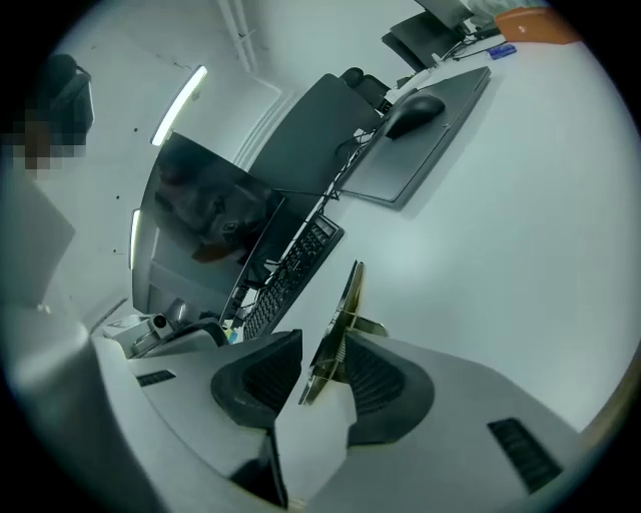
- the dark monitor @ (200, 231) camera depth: 13 inches
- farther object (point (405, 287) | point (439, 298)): Point (405, 287)
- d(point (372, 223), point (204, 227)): 15 inches
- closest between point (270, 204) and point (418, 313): Point (418, 313)
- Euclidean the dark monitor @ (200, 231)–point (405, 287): 17 inches
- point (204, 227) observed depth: 13 inches
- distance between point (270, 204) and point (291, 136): 9 inches
